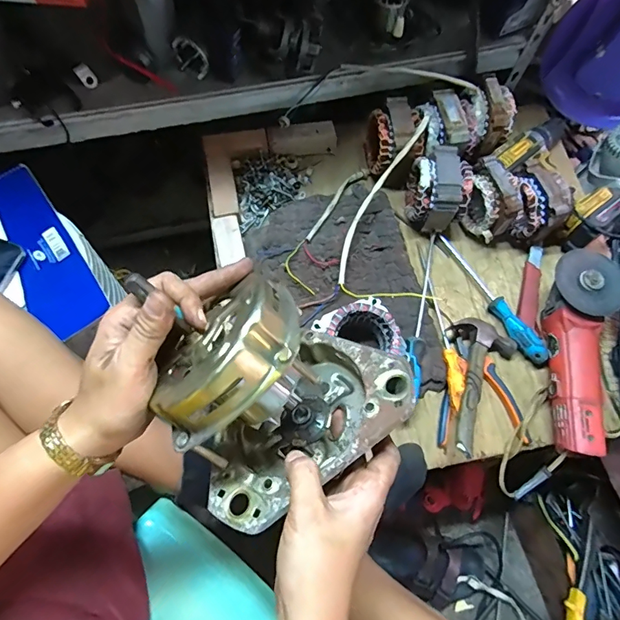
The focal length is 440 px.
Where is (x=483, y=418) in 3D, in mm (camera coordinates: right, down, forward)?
(248, 155, 624)

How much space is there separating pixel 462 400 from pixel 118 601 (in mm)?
453

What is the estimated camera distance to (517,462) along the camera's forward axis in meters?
0.803

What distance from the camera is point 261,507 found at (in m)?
0.292

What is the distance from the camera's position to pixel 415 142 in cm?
65.9

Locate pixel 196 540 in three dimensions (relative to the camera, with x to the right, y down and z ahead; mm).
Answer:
(-128, 259, 489)

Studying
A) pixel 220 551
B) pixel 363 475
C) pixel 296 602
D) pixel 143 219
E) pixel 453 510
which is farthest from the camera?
pixel 143 219

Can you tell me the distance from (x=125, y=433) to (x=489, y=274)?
0.610 meters

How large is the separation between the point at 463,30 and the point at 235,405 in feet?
2.691

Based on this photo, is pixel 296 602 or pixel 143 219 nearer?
pixel 296 602

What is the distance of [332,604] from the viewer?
0.804ft

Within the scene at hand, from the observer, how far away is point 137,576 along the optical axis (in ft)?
1.521

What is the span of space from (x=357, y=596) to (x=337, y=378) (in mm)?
257

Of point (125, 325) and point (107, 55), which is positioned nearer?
point (125, 325)

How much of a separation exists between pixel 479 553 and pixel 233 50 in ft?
3.291

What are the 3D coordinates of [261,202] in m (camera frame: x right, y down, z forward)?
(-0.080, -0.177, 0.715)

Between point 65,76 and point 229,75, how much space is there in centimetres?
24.8

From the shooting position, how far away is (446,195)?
637 mm

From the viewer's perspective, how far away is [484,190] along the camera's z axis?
0.654 meters

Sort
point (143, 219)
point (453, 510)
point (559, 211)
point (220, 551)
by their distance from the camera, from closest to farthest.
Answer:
1. point (220, 551)
2. point (559, 211)
3. point (453, 510)
4. point (143, 219)

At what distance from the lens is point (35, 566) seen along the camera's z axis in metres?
0.362

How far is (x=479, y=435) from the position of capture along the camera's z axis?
0.611 m

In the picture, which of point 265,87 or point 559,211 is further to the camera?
point 265,87
